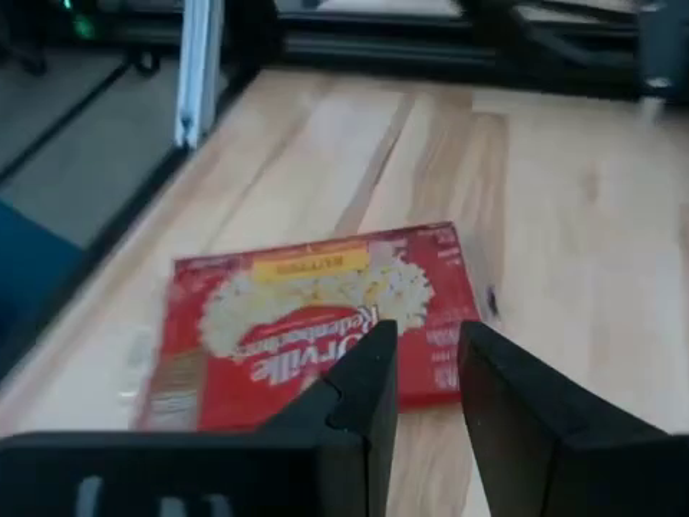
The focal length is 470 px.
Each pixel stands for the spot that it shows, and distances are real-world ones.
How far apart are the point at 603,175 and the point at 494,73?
0.438 ft

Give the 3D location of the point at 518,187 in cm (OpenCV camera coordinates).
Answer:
(11.9, -4.8, 30.9)

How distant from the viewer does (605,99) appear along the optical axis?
1.179ft

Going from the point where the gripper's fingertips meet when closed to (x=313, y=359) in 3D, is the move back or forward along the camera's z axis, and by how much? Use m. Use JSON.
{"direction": "forward", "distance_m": 0.111}

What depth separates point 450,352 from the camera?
21.1cm

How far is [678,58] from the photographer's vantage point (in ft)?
1.047

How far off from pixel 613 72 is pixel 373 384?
0.370m

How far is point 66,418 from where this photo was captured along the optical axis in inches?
9.47

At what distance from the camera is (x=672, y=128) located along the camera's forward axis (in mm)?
326

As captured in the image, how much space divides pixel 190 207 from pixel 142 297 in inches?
3.07

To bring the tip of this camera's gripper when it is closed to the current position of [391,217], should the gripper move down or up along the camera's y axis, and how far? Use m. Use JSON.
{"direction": "up", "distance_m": 0.045}

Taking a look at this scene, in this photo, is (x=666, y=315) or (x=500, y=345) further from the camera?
(x=666, y=315)

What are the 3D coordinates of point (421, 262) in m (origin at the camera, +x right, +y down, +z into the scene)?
(0.041, 0.002, 0.246)

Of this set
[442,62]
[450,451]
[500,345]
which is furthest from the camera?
[442,62]

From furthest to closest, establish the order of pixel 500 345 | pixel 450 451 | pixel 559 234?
1. pixel 559 234
2. pixel 450 451
3. pixel 500 345

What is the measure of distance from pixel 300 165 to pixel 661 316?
0.254m

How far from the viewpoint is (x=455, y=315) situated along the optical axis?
0.222 m

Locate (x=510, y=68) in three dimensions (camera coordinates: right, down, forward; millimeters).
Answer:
(137, -157, 375)

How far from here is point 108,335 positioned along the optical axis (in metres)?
0.271

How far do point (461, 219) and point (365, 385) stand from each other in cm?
23.6

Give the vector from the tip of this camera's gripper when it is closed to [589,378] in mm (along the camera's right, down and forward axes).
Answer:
(97, 38, 105)

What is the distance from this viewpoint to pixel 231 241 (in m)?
0.307

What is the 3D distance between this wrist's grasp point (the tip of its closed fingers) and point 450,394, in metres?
0.104

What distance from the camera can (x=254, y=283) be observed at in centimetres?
25.4

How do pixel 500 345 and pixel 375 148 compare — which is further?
pixel 375 148

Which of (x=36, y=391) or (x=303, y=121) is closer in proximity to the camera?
(x=36, y=391)

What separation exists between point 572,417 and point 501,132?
32.6 cm
